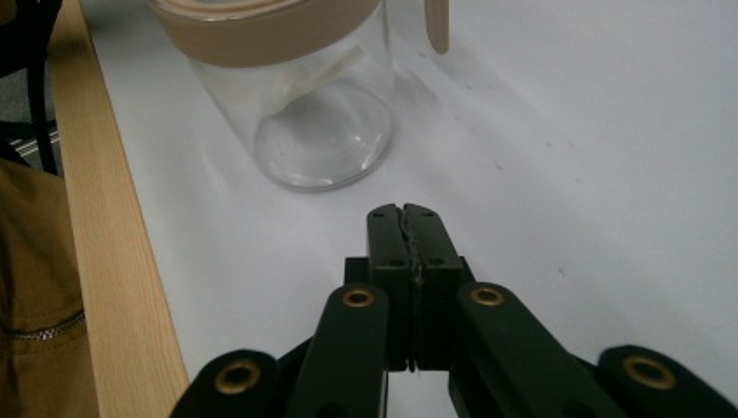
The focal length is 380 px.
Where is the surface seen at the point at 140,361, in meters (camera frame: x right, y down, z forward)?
(-0.094, 0.063, 0.155)

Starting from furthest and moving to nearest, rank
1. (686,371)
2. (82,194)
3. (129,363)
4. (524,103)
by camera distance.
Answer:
1. (82,194)
2. (524,103)
3. (129,363)
4. (686,371)

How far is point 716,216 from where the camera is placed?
0.155 metres

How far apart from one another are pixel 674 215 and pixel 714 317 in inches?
1.66

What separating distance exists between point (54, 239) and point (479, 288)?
250mm

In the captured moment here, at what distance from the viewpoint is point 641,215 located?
0.520ft

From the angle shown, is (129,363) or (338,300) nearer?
(338,300)

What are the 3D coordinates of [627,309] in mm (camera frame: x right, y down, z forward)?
(98, 38, 142)

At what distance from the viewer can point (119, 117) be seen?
0.223m

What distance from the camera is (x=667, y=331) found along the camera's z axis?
136 millimetres

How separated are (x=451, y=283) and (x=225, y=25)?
0.293 feet

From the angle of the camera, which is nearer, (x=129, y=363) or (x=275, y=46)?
(x=275, y=46)

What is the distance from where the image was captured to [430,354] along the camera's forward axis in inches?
3.00

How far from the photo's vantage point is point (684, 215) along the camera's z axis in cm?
15.6

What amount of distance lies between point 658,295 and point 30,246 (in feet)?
1.014

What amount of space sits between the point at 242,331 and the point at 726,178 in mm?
215

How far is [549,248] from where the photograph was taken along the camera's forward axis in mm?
156

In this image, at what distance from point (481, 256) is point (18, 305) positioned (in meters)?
0.228

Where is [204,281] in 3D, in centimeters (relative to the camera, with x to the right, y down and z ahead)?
(-7.2, 3.2, 16.6)

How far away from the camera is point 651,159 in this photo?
17.0 cm

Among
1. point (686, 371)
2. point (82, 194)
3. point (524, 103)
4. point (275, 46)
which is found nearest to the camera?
point (686, 371)

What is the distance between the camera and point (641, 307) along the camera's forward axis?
141 millimetres

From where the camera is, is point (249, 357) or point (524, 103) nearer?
point (249, 357)
